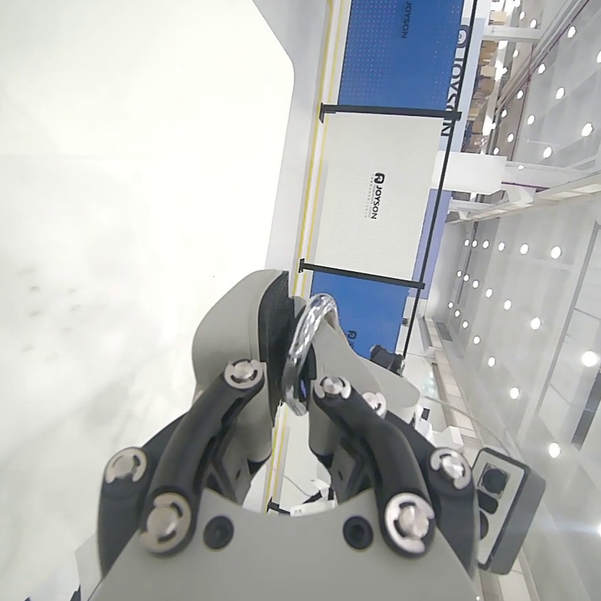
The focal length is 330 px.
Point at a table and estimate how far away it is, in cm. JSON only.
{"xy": [72, 145], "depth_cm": 21.6}
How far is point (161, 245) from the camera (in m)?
0.329
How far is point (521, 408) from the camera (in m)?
9.014
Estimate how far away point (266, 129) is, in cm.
48.3
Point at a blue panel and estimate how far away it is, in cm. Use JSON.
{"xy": [400, 21], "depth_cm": 251.0}
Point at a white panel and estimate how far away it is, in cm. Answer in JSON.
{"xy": [379, 200], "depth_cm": 293.6}
